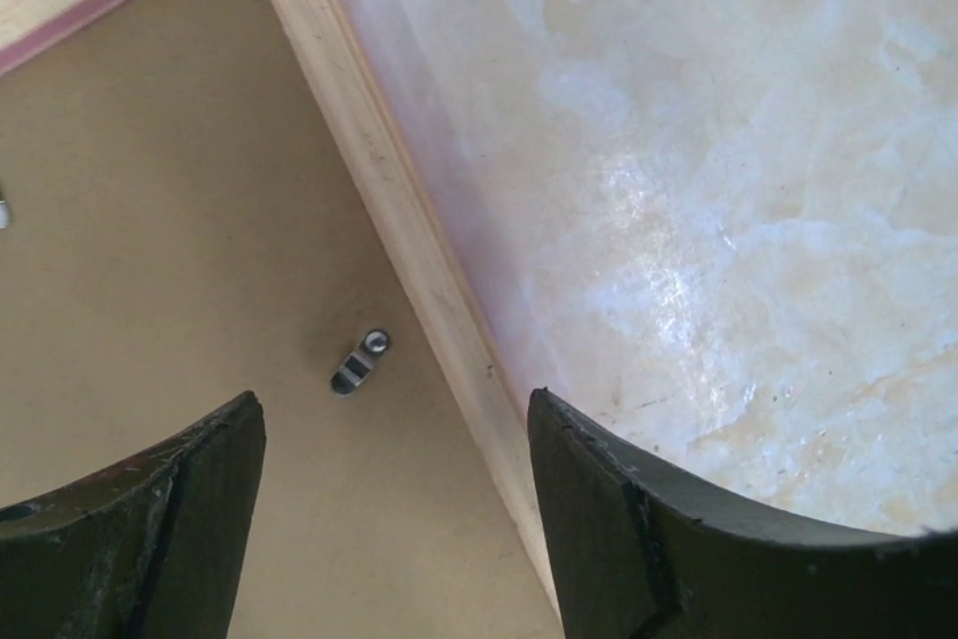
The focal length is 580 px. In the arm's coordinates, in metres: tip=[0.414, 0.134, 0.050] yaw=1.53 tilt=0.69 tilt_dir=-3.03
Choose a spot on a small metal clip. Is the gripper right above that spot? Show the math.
Small metal clip: at (358, 365)
Where the gripper would land: (409, 374)
Offset right in the picture ≈ -0.015 m
Offset up in the picture ≈ 0.003 m
Picture right, in the arm's axes = (cos(yaw), sin(yaw)) = (cos(1.53), sin(1.53)) = (0.041, 0.999)
Picture up, in the arm's axes = (-sin(yaw), cos(yaw)) = (-0.999, 0.041)
Move = offset right * picture right + offset up * picture up = -0.015 * (0.041, 0.999) + 0.003 * (-0.999, 0.041) = (-0.004, -0.015) m
Goal = tip + move = (0.414, 0.134) + (-0.004, -0.015) = (0.410, 0.119) m
Length of the move = sqrt((-0.004)^2 + (-0.015)^2) = 0.016 m
Lined up (within 0.02 m)? 0.016 < 0.02, so yes
